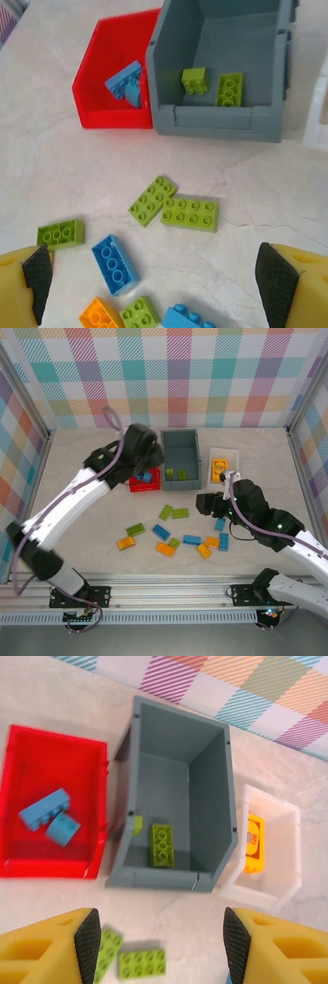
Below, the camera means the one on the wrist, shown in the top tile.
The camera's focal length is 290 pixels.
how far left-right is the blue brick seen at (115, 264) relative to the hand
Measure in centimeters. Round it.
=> left: 4 cm
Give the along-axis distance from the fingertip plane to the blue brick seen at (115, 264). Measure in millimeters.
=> 189 mm
